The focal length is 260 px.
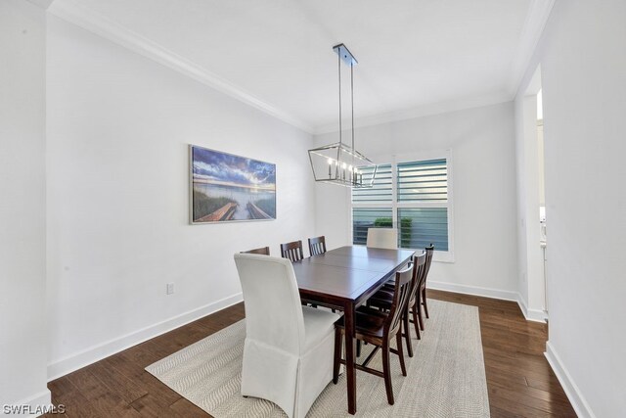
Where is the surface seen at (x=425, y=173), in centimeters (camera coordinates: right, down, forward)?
(177, -55, 416)

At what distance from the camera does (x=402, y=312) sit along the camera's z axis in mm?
1953

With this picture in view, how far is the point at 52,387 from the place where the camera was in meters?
1.86

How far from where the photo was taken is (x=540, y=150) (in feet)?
10.2

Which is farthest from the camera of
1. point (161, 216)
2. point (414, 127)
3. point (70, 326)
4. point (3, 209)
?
point (414, 127)

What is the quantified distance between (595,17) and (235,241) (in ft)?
11.7

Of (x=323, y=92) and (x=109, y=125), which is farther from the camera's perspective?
(x=323, y=92)

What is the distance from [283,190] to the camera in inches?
173

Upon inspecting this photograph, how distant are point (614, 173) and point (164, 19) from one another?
3134 millimetres

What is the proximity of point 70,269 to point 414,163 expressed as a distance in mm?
4310

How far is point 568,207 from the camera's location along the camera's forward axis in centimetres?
175

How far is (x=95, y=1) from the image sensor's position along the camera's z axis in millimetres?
2021

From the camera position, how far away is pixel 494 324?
2.82 m

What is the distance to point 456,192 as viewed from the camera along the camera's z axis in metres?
3.93

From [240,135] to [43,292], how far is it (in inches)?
100

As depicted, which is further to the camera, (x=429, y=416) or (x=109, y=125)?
(x=109, y=125)

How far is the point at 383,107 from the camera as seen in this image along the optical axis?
4.16 metres

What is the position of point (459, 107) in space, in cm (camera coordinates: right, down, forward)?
(215, -150, 389)

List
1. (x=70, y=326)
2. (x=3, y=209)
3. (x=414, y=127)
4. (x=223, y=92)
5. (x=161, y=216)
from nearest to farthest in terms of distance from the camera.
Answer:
(x=3, y=209) → (x=70, y=326) → (x=161, y=216) → (x=223, y=92) → (x=414, y=127)

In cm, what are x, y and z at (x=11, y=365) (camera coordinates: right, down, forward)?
(-178, 92, 156)

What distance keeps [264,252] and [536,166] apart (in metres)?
3.06

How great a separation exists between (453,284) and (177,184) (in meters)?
3.96

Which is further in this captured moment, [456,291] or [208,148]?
[456,291]
